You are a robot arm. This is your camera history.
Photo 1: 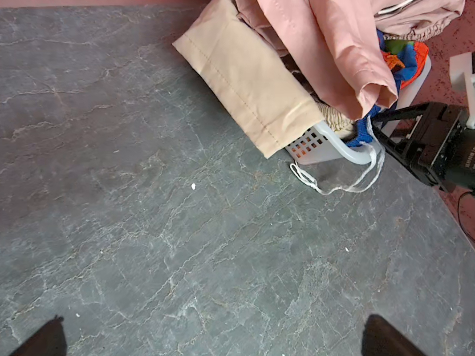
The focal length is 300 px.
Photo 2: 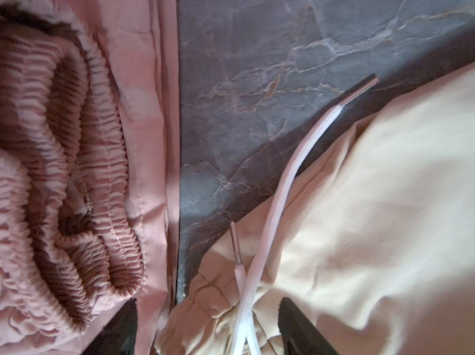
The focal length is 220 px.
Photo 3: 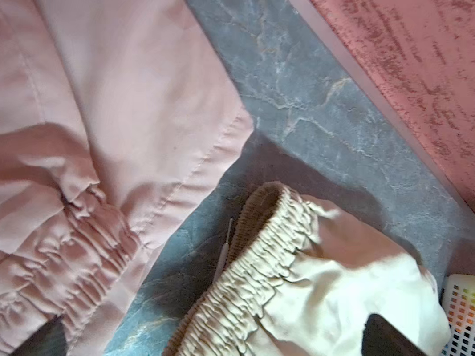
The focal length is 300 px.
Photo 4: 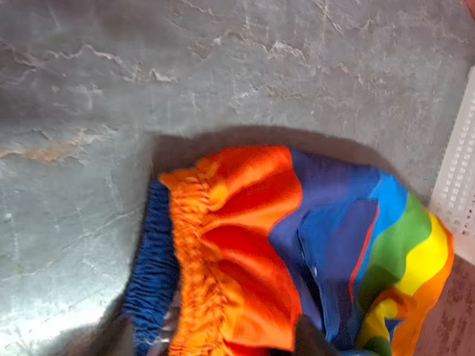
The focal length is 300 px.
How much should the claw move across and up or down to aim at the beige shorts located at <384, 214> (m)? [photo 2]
0.093 metres to the right / 0.026 metres up.
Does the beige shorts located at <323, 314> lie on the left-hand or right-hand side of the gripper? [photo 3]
Right.
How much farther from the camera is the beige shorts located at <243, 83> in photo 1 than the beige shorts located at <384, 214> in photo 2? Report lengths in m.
0.238 metres.
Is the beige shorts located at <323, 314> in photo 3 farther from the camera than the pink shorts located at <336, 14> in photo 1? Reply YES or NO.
NO.
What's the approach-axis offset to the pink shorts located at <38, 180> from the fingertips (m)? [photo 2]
About 0.026 metres.
